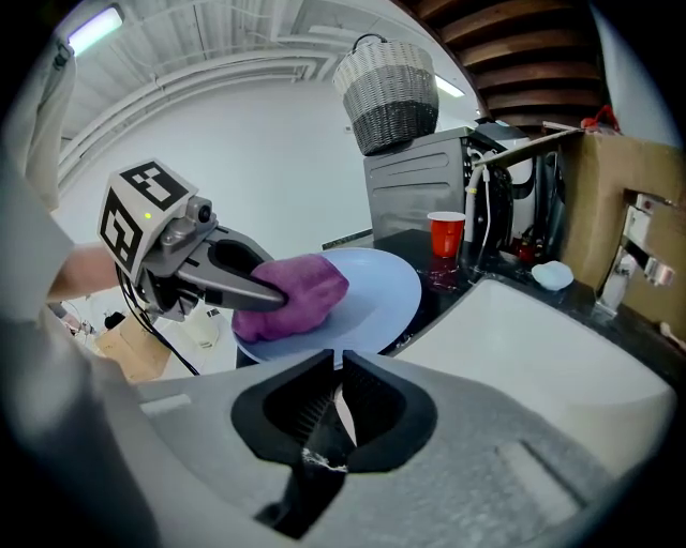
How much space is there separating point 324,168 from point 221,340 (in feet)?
7.475

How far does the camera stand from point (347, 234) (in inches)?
89.33

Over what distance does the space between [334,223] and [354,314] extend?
203.8 cm

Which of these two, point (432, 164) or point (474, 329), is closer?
point (474, 329)

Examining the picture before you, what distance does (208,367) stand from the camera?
1079 millimetres

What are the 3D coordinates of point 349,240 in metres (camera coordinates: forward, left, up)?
(2.304, -0.133, 0.422)

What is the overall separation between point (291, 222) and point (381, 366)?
1.992 meters

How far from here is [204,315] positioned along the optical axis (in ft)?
4.660

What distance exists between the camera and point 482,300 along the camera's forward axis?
18.8 centimetres

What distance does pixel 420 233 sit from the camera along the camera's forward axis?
437mm

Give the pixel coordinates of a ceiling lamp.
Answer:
(91,29)

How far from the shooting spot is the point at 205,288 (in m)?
0.115

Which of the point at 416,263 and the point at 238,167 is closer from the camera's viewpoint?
the point at 416,263

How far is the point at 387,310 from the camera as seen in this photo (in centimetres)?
19.7

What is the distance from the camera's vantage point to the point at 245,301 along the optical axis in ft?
0.443

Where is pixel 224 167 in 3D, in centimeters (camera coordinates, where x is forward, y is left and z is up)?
(133.4, 123.3, 108.7)

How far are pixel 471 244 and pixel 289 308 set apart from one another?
0.405 metres

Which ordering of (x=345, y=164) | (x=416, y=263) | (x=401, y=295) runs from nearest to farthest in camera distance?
(x=401, y=295) < (x=416, y=263) < (x=345, y=164)
